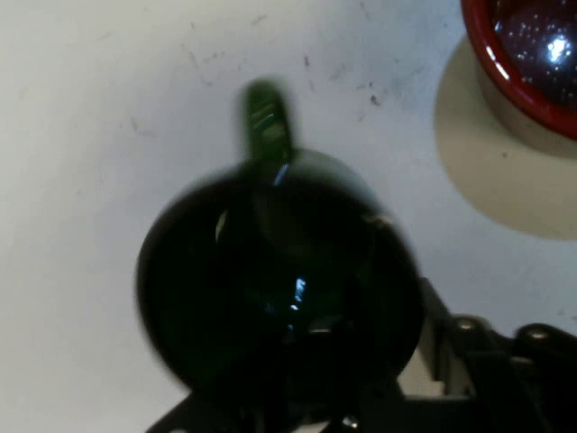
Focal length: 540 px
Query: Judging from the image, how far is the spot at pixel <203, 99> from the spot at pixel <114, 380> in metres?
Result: 0.162 meters.
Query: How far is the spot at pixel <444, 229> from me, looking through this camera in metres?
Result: 0.248 meters.
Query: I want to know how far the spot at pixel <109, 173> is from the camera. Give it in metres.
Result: 0.298 meters.
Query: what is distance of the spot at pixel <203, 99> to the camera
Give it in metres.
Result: 0.280 meters.
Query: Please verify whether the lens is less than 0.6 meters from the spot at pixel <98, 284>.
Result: Yes.
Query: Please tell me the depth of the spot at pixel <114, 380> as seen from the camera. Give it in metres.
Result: 0.305 meters.
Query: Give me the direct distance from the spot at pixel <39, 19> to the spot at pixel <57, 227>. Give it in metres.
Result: 0.115 meters.
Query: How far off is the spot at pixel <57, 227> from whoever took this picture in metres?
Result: 0.309 meters.
